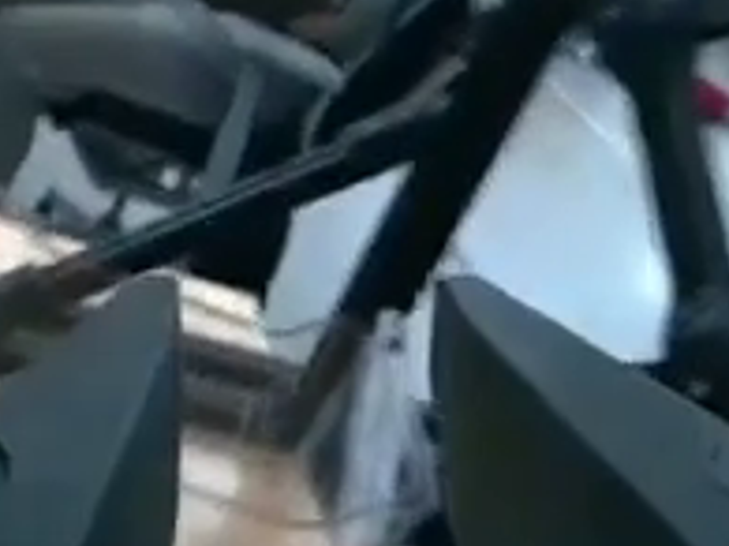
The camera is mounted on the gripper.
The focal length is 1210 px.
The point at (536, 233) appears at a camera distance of 386.2 centimeters.
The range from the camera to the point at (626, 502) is 7.1 centimeters.
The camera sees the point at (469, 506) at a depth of 9.6 centimeters.
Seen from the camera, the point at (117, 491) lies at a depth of 6.8 centimeters.
